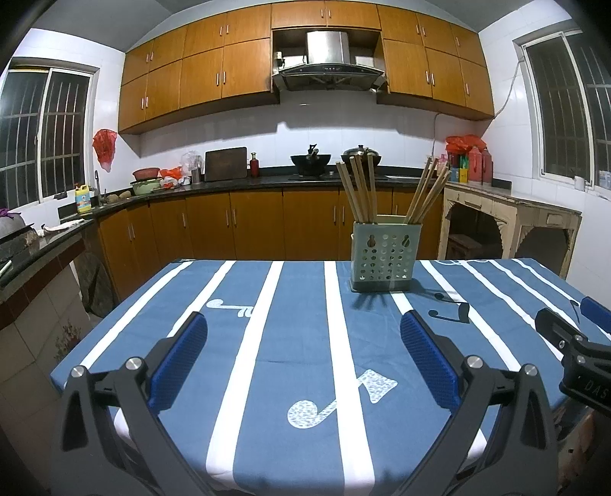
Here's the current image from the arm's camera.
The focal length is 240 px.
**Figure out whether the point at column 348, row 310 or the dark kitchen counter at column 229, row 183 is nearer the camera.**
point at column 348, row 310

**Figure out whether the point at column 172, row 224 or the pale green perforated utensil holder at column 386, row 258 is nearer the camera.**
pale green perforated utensil holder at column 386, row 258

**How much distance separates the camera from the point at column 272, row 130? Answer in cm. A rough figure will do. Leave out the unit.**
191

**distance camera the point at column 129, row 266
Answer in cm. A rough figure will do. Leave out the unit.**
139

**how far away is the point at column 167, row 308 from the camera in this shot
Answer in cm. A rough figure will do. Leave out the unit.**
39

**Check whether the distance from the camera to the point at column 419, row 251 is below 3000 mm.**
yes

